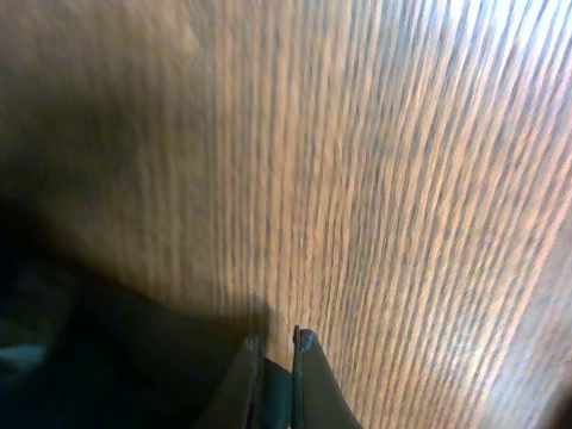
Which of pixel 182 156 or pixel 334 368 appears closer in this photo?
pixel 182 156

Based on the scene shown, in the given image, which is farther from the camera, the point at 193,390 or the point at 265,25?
the point at 193,390

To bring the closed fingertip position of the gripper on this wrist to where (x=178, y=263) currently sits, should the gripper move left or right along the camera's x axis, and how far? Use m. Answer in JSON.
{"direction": "left", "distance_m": 0.023}

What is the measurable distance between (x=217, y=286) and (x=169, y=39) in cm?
6.3

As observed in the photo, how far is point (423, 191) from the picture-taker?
9.5cm

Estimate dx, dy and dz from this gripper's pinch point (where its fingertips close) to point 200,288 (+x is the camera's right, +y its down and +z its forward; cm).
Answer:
(-1.8, -1.4, 1.2)

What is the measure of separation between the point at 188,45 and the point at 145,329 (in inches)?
2.93

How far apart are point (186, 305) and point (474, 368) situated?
0.089 meters

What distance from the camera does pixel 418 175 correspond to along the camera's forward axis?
0.304 ft

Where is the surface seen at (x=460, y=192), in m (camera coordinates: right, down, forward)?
(0.041, -0.005, 0.095)

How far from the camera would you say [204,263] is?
10.3cm

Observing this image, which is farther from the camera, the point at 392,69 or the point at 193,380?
the point at 193,380

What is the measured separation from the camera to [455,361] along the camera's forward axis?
0.392ft

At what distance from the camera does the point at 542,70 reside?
83 mm

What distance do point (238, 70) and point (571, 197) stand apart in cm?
8.4

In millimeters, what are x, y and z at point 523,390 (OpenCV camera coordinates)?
(74, 55, 125)

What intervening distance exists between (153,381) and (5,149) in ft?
0.240

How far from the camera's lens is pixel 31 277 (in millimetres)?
91

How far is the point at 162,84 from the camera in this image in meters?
0.082

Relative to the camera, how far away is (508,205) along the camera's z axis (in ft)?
0.317

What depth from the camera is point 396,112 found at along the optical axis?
8.6cm

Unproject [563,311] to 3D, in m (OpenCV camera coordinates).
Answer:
(0.077, 0.027, 0.111)

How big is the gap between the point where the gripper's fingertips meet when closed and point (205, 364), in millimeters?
26

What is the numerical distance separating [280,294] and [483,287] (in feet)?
0.179

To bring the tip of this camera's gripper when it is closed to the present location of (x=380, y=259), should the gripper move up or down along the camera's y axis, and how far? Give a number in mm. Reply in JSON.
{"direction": "up", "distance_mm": 23}
